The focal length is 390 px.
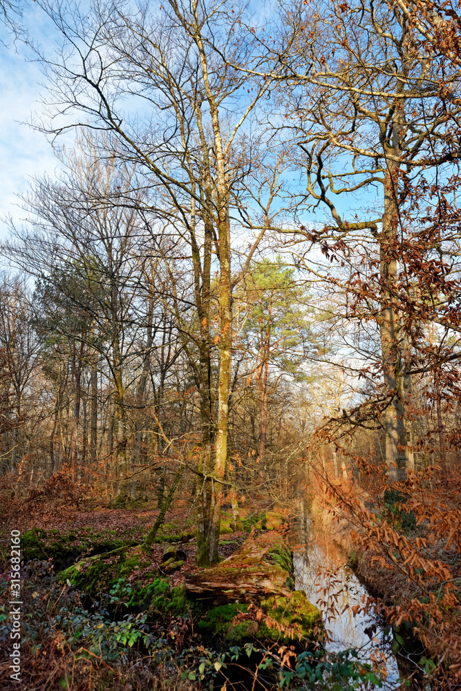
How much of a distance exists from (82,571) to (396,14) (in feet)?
36.7

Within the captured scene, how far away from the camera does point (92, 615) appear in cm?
522

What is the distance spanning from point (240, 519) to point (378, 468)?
27.4 ft

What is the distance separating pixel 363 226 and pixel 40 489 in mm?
10341

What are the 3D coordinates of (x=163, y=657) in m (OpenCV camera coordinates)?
(-0.76, 3.54, 4.41)

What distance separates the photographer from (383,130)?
26.3 feet

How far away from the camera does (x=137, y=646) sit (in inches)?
188

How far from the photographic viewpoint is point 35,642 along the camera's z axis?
12.7 ft

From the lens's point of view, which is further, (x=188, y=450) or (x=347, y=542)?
(x=347, y=542)

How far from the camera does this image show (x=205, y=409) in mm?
7230

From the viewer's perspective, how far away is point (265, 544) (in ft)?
29.5

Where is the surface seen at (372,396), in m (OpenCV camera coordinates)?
(1.84, 0.66, 5.03)

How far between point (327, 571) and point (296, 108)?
6825 mm

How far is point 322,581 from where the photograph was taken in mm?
10203

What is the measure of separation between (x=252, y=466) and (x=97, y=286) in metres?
9.19

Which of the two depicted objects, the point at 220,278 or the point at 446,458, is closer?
the point at 220,278

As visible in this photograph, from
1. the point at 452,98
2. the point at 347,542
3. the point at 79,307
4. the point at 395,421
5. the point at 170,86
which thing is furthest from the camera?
the point at 79,307

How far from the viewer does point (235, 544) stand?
10.0 metres

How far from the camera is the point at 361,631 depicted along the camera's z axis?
7461mm

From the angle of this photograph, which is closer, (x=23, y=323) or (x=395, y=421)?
(x=395, y=421)

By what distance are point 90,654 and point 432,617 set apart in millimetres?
3133

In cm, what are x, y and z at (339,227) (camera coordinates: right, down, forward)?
(203, -219, 721)

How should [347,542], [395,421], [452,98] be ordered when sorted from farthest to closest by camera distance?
[347,542] > [395,421] > [452,98]
